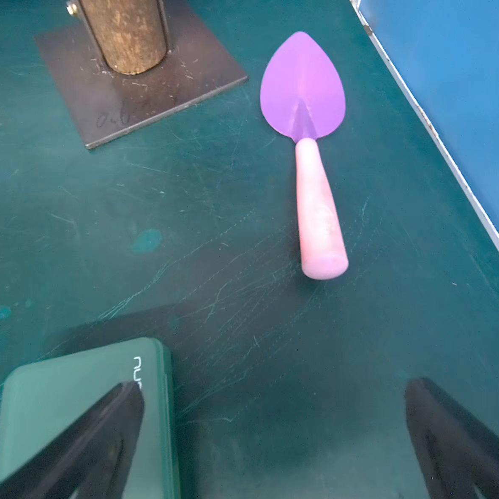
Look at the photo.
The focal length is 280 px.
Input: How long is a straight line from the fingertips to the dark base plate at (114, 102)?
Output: About 247 millimetres.
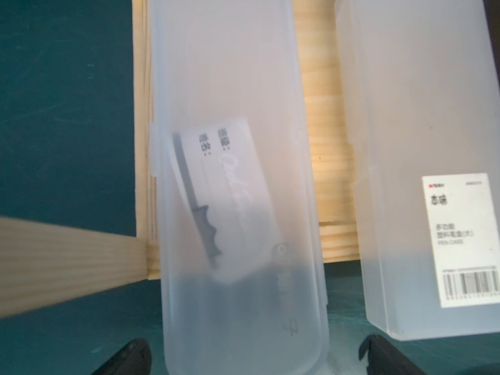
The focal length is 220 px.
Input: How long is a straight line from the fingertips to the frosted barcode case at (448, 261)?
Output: About 88 millimetres.
